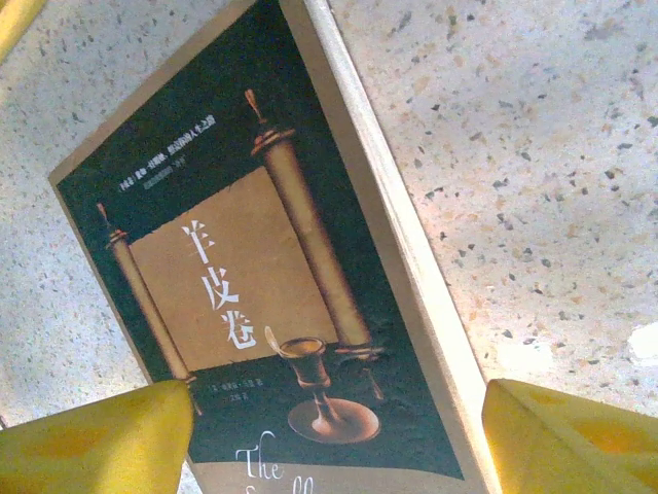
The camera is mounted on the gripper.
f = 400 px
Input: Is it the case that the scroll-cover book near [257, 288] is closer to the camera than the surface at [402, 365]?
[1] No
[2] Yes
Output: [1] No
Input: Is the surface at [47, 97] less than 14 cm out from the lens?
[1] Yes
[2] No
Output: [2] No
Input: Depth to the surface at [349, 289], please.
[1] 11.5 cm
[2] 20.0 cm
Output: [1] 11.5 cm
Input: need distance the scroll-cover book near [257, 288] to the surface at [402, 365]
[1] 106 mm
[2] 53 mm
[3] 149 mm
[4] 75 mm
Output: [2] 53 mm
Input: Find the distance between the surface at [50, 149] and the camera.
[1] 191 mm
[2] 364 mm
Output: [1] 191 mm
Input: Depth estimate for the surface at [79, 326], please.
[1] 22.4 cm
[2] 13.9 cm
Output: [1] 22.4 cm
